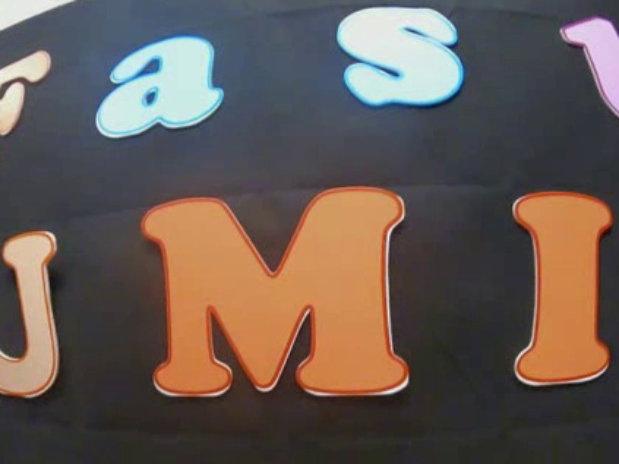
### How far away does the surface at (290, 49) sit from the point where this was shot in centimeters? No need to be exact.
70

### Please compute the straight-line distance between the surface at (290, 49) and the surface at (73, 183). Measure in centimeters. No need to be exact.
42

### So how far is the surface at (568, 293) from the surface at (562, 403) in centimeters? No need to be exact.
18

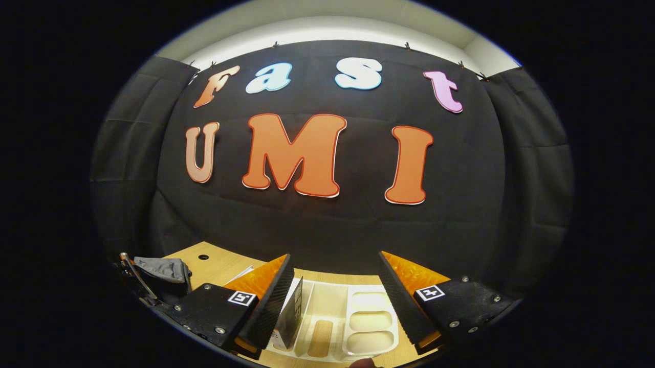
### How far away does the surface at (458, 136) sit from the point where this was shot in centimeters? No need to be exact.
48

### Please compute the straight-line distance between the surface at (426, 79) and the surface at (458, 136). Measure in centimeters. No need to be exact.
31

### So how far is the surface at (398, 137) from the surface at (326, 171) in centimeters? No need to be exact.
28

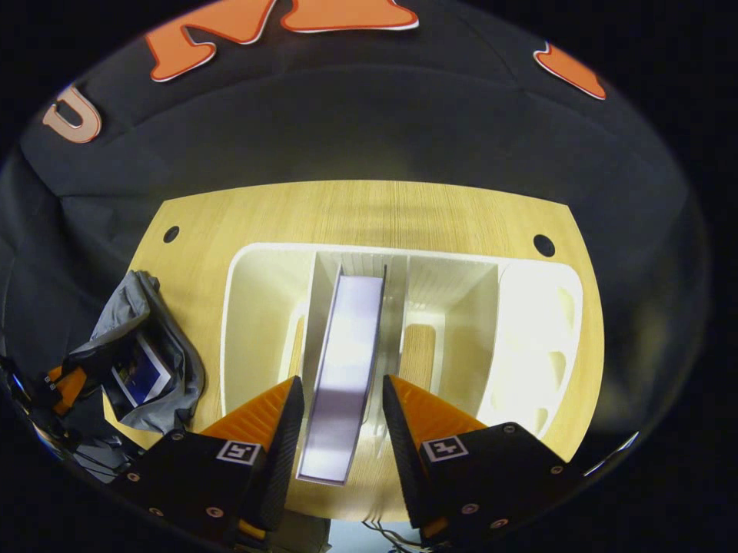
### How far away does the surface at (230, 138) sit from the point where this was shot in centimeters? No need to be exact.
34

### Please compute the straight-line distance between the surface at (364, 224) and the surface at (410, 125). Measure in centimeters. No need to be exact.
22

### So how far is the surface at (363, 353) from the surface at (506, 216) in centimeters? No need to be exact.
46

